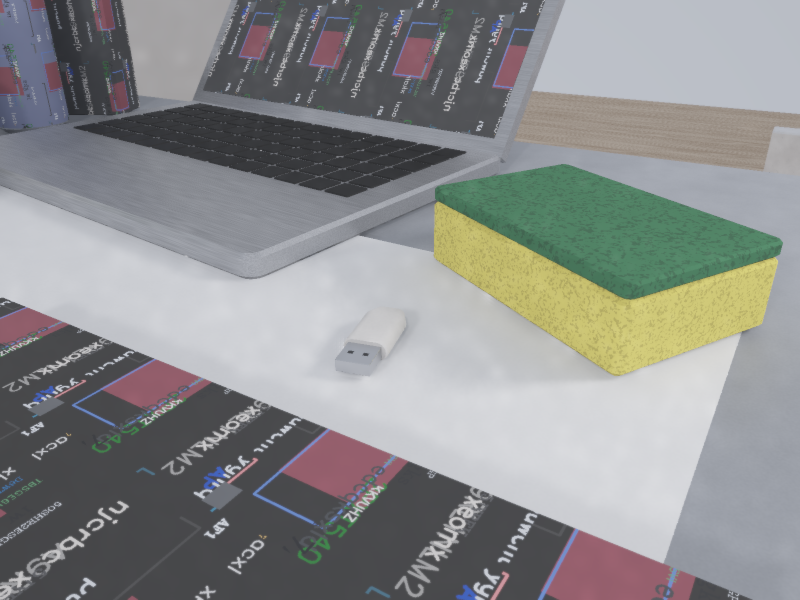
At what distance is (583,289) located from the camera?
0.224m

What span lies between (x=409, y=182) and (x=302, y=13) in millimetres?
248

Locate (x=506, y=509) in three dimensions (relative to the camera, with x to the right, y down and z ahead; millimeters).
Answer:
(23, 46, 151)

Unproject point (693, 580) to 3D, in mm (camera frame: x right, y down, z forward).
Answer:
(57, 54, 134)

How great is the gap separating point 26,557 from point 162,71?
11.091 feet

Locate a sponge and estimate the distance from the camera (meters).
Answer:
(605, 262), 0.221 meters

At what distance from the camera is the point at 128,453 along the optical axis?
0.553 feet

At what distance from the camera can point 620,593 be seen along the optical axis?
5.16 inches

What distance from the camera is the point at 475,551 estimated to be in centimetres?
14.0

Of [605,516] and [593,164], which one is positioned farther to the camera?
[593,164]

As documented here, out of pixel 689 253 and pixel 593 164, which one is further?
pixel 593 164

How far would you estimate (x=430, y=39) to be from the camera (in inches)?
18.58

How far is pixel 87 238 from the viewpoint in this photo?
335 millimetres

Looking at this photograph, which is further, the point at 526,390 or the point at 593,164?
the point at 593,164

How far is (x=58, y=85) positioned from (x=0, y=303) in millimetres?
371

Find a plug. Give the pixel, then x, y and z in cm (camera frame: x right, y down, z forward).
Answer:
(371, 341), at (-0.9, 1.4, 23.0)

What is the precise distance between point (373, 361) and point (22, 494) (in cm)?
10.4

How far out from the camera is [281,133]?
0.475 m

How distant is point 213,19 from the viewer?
10.984ft
